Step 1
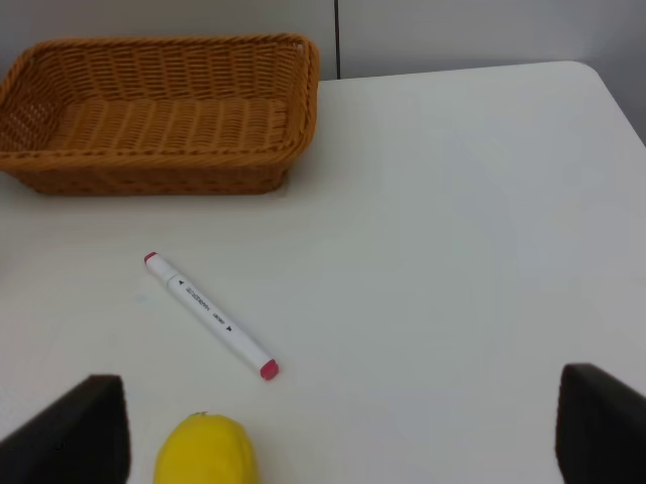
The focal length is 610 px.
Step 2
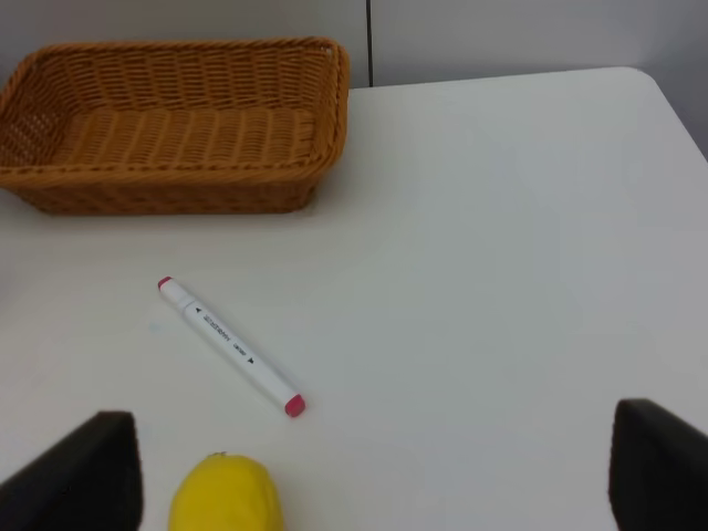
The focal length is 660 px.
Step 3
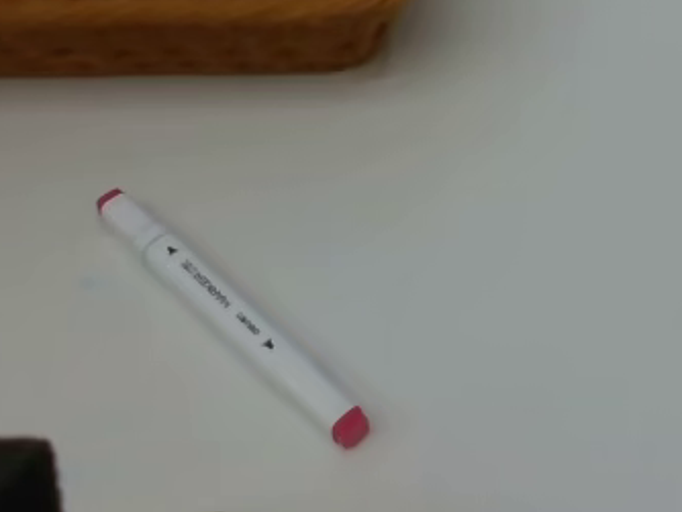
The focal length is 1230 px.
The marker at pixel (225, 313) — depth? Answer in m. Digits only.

0.444

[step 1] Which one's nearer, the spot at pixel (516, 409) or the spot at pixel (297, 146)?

spot at pixel (516, 409)

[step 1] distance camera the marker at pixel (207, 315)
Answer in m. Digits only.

0.437

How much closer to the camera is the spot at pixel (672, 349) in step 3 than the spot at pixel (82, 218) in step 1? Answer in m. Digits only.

0.102

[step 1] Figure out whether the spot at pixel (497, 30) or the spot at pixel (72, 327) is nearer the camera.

spot at pixel (72, 327)

